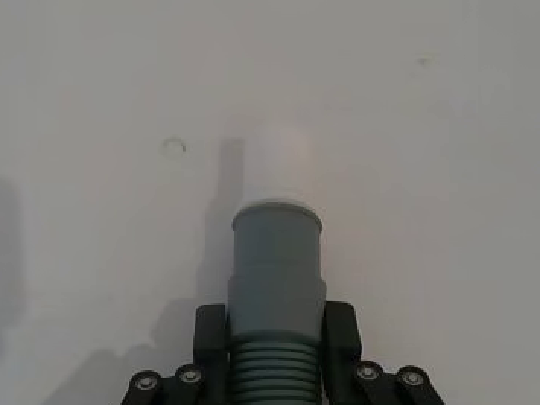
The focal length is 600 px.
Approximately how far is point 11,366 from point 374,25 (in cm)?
17.2

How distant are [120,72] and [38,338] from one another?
3.68 inches

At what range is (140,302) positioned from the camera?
17.5 cm

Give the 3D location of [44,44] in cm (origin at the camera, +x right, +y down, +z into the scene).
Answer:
(-7.7, -5.4, 20.7)

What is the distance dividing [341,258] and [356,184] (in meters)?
0.027

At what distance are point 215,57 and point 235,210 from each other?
0.059 metres

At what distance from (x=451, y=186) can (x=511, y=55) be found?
0.064 m

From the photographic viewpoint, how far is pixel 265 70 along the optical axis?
215 millimetres

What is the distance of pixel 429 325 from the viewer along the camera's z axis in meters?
0.185

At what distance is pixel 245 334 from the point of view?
15.4 cm

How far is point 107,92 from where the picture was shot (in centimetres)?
20.3

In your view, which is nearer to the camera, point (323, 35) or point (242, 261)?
point (242, 261)

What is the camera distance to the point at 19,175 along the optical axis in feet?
0.610

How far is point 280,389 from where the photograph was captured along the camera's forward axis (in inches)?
5.84

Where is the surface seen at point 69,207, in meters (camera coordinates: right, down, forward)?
(-0.062, 0.002, 0.184)

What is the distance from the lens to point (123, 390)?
0.164 metres

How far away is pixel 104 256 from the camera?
17.9 cm

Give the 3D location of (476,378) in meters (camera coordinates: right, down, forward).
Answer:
(0.063, 0.054, 0.180)

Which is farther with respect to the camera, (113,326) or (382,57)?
(382,57)

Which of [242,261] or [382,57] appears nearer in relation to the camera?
[242,261]
